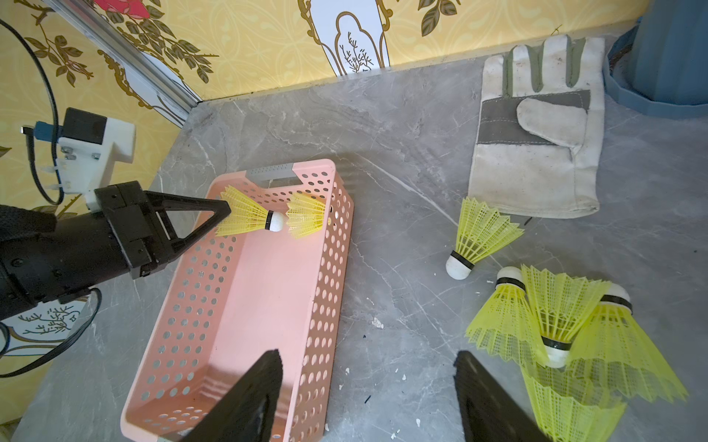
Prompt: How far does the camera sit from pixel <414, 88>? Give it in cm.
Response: ~42.8 cm.

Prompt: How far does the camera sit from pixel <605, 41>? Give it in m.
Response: ~0.332 m.

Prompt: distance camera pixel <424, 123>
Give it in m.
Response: ~0.388 m.

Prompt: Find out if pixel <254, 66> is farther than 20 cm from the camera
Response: Yes.

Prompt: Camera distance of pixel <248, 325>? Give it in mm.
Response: ~352 mm.

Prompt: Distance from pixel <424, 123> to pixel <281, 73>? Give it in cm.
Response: ~37.1 cm.

